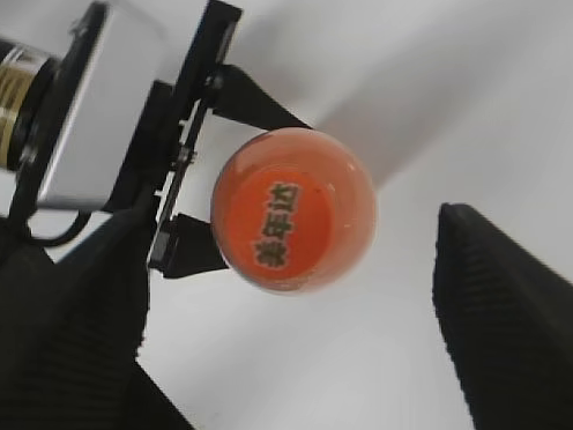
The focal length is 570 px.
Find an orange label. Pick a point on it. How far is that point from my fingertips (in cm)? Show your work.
Where the fingertips would meet: pixel (295, 251), depth ≈ 12.1 cm
Orange label: pixel (281, 217), depth ≈ 15.0 cm
Ahead = object depth − fingertip depth = 15.0 − 12.1 = 2.9 cm
Right of the fingertips ≈ -0.4 cm
Down from the fingertips ≈ -0.3 cm
Straight-line distance = √(ahead² + right² + down²) = √(2.9² + (-0.4)² + (-0.3)²) = 2.9 cm
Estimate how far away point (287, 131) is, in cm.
21.4
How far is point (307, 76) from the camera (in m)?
0.40
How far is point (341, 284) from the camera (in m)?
0.39
